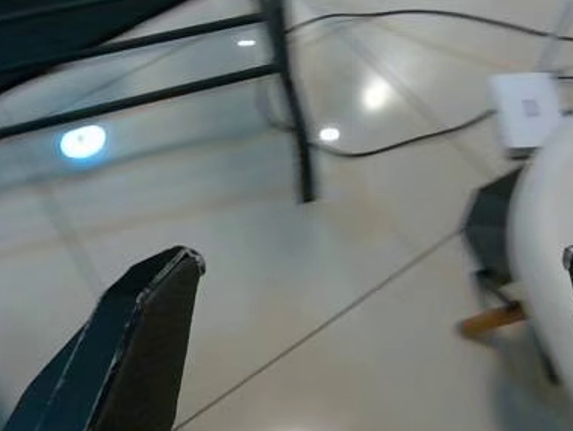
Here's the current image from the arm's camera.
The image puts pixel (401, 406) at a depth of 85.1 cm.
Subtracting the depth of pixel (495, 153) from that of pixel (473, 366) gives -13.7 cm.
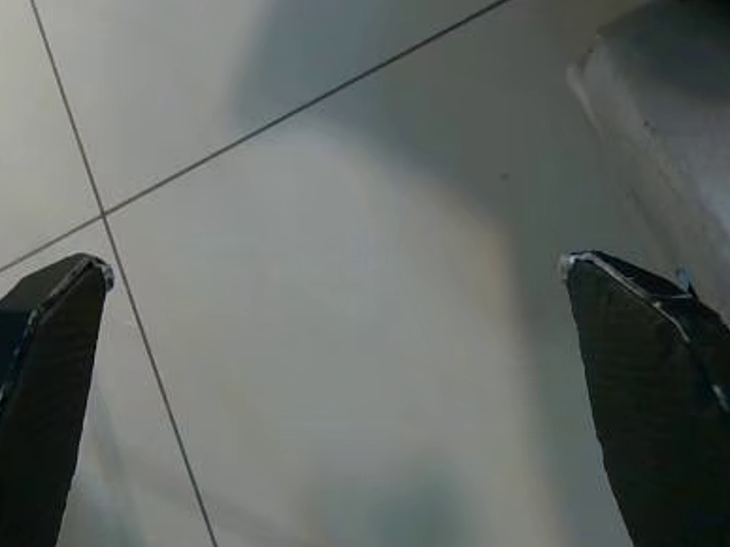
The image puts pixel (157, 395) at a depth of 76.5 cm.
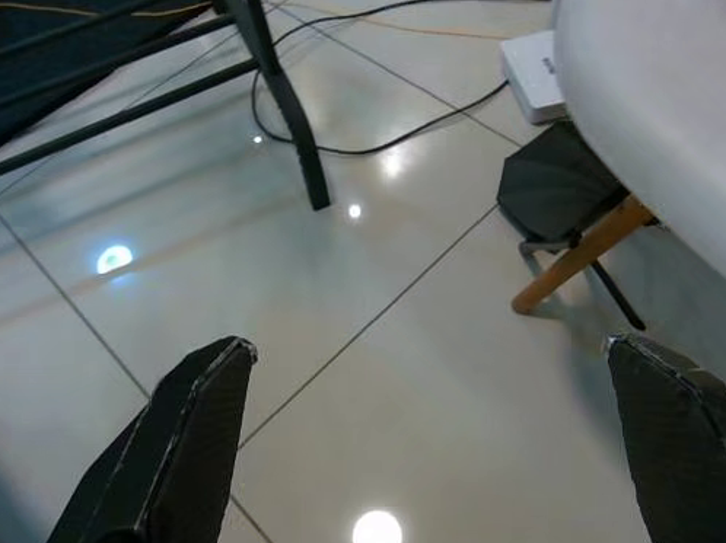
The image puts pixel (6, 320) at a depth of 83.1 cm.
